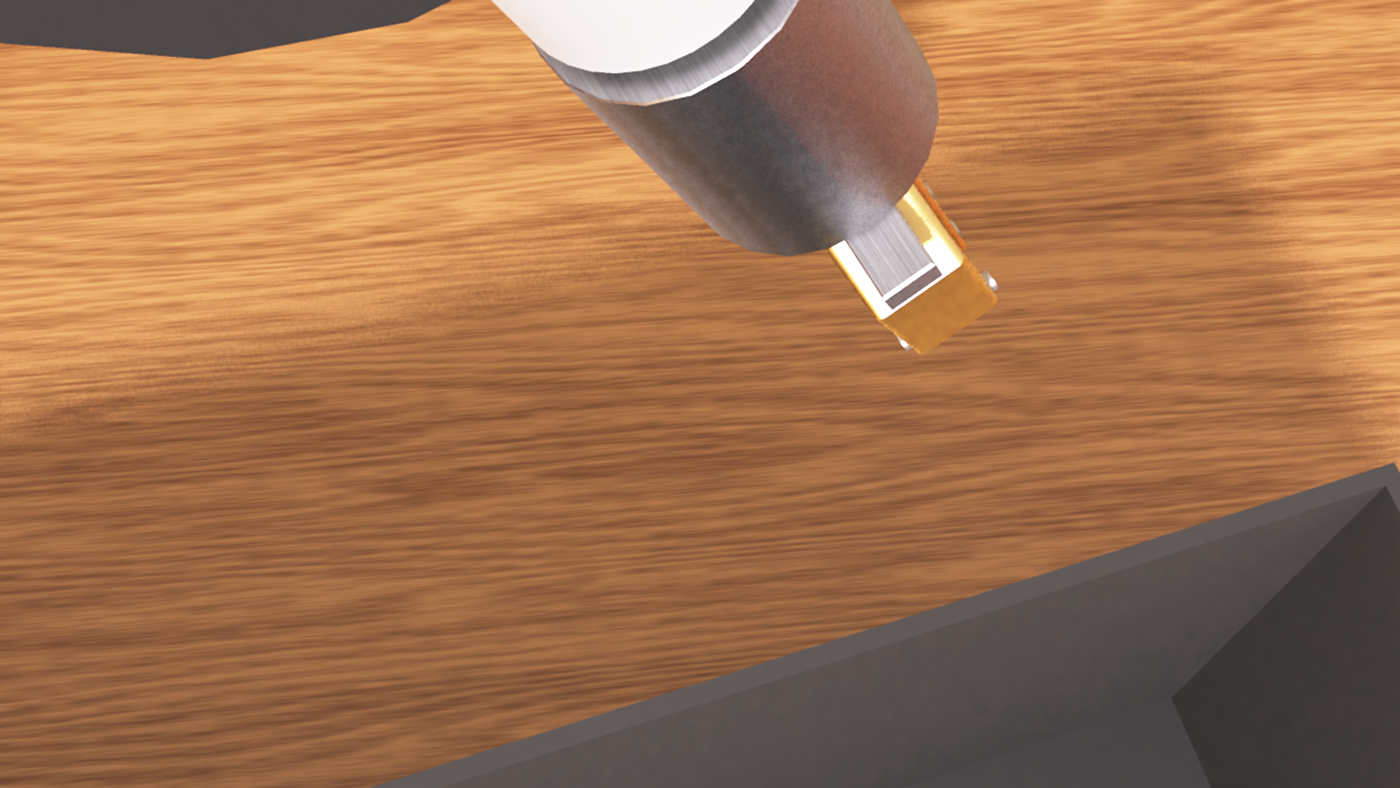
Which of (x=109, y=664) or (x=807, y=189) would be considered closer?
(x=807, y=189)

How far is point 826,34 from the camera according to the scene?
29.9cm

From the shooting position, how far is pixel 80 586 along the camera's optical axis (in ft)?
1.81

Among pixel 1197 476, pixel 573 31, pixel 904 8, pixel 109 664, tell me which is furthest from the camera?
pixel 904 8

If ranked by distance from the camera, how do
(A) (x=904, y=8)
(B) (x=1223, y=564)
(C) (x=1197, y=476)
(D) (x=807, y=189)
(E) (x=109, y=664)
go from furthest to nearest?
(A) (x=904, y=8) > (C) (x=1197, y=476) > (E) (x=109, y=664) > (B) (x=1223, y=564) > (D) (x=807, y=189)

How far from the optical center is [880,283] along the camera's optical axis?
0.34 m

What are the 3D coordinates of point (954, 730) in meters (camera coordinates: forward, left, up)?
(0.484, -0.064, -0.085)

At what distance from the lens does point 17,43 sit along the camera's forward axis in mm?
207

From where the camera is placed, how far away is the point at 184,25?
0.693 feet

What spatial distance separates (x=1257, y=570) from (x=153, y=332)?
337 mm

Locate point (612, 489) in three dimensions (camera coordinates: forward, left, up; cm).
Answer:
(57.1, 2.6, -2.9)

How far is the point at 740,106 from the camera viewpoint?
0.979 ft

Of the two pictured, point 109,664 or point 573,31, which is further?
point 109,664

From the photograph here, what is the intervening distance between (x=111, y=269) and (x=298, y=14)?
40.4cm

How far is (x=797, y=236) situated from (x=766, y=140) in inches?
1.38

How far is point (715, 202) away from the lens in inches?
13.01

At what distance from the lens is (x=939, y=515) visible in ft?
1.88

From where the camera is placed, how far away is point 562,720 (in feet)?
1.78

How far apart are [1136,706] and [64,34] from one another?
0.41 meters

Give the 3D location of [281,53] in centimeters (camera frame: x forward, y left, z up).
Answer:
(62.9, 13.8, 11.2)

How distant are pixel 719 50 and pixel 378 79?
1.167 ft

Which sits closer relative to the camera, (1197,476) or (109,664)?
(109,664)

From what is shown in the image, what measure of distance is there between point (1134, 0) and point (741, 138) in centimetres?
38.6
